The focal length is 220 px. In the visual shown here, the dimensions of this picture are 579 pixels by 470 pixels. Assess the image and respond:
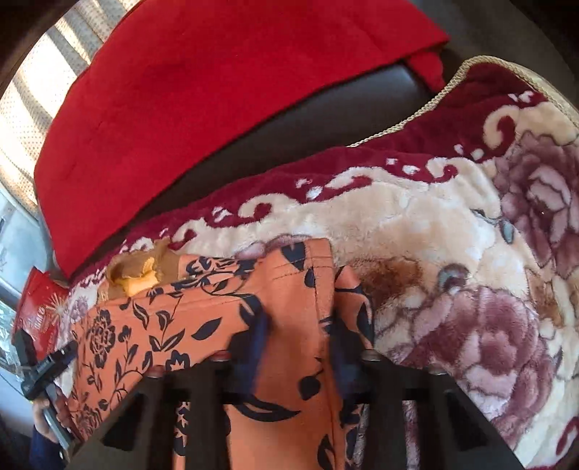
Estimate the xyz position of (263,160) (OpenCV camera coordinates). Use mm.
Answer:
(-41, -120, 279)

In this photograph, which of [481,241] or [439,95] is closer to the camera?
[481,241]

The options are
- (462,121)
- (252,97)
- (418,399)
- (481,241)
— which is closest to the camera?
(418,399)

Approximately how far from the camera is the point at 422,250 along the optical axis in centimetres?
15.8

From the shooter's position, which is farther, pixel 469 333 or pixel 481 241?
pixel 481 241

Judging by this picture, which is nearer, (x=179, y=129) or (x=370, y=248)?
(x=370, y=248)

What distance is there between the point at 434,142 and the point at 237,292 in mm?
267

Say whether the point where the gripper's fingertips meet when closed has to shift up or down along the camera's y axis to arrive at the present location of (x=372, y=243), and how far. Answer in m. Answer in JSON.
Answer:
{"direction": "up", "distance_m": 0.042}

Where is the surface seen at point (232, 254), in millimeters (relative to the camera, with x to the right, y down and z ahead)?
(-59, 4, 211)

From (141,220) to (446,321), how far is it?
478 mm

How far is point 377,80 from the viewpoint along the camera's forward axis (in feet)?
0.674

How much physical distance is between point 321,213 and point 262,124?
0.506 ft

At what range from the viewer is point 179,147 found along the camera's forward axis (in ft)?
0.932

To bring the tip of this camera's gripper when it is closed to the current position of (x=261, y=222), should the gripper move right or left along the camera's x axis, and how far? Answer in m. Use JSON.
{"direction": "left", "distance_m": 0.034}

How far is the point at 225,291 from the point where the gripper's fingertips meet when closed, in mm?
60

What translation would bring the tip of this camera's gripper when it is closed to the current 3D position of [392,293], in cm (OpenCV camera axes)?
(6.7, -0.6, 1.3)

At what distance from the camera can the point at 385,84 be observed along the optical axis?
0.206 m

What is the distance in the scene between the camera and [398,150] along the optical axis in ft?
0.744

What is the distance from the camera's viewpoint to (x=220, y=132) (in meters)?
0.268

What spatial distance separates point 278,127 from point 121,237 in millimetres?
412

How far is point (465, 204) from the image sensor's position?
161 mm

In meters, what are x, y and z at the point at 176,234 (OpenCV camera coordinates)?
(-0.157, -0.021, 0.270)

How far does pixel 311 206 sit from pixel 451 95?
24.7 centimetres

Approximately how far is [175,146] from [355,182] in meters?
0.271

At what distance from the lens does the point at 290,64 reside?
8.36 inches

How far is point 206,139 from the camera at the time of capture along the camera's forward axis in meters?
0.274

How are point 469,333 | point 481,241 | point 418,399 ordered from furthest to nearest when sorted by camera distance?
point 481,241 > point 469,333 > point 418,399
